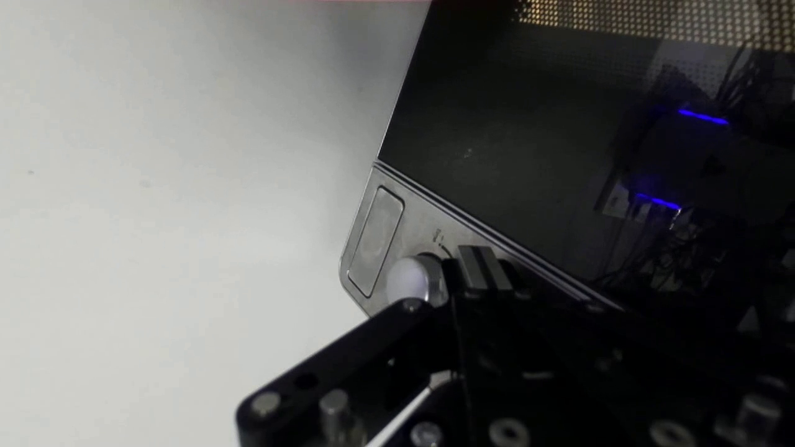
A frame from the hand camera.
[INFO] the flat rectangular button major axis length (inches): 2
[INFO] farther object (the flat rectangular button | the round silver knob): flat rectangular button
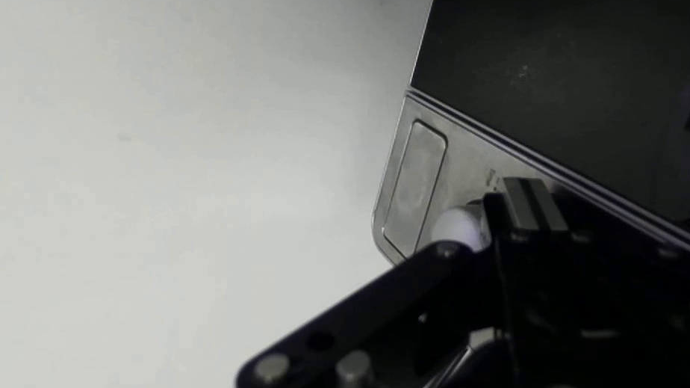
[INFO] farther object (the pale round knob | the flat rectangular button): flat rectangular button
